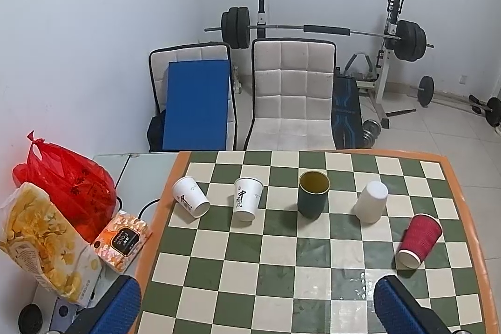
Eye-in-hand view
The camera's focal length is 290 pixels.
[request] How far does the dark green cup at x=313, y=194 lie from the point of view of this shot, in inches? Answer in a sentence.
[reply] The dark green cup at x=313, y=194 is at a depth of 24.0 in.
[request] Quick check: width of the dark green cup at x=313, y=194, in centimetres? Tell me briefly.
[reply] The dark green cup at x=313, y=194 measures 6.5 cm across.
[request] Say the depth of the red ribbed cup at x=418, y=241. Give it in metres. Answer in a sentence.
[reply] In camera coordinates, the red ribbed cup at x=418, y=241 has a depth of 0.560 m.
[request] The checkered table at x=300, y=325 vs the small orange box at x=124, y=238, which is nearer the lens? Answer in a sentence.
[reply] Between the checkered table at x=300, y=325 and the small orange box at x=124, y=238, the one more in the foreground is the checkered table.
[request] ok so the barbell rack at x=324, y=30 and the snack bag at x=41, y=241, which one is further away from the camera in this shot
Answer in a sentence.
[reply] Of the barbell rack at x=324, y=30 and the snack bag at x=41, y=241, the more distant from the viewpoint is the barbell rack.
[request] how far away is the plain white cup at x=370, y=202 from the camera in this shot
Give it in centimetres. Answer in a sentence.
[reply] The plain white cup at x=370, y=202 lies at roughly 63.1 cm from the camera.
